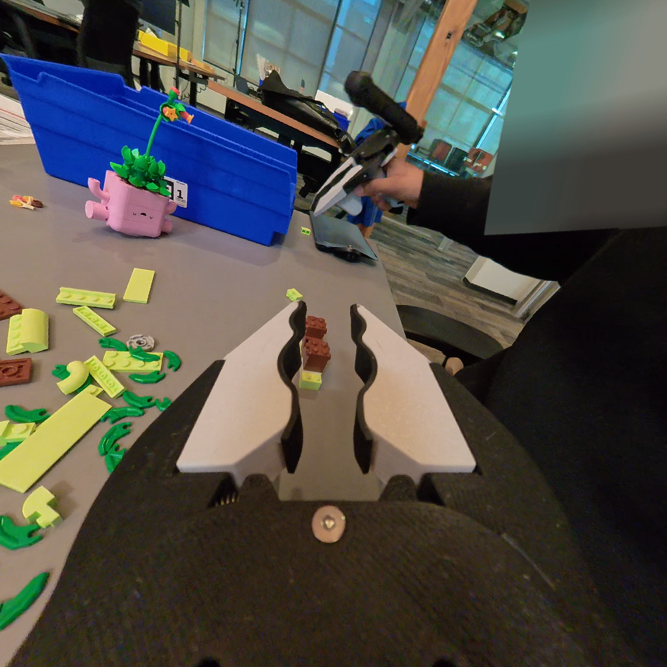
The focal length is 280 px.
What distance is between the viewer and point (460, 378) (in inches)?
11.99

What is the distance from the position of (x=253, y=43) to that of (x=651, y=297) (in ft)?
23.462

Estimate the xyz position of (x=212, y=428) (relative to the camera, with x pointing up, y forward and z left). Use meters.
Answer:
(-0.024, 0.072, 0.031)

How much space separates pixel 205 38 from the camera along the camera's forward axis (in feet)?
15.452

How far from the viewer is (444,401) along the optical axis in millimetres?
80

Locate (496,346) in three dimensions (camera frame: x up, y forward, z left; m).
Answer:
(-0.022, 0.481, -0.280)

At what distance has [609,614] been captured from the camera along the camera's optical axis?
138 millimetres

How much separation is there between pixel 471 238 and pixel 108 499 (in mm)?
483

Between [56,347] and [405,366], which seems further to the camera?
[56,347]

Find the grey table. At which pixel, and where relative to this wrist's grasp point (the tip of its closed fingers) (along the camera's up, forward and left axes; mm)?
[223,274], offset (50, 153, 120)

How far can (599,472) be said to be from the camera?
0.527 feet

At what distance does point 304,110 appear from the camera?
1307 mm

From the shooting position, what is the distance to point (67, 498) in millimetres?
126

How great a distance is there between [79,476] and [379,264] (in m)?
0.473

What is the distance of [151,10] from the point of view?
3591 mm

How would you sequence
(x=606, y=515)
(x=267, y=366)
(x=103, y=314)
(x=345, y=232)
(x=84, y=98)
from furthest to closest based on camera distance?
(x=345, y=232) > (x=84, y=98) > (x=103, y=314) > (x=606, y=515) > (x=267, y=366)

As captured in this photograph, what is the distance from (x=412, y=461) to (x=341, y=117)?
2.497 metres

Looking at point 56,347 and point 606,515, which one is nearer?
point 606,515
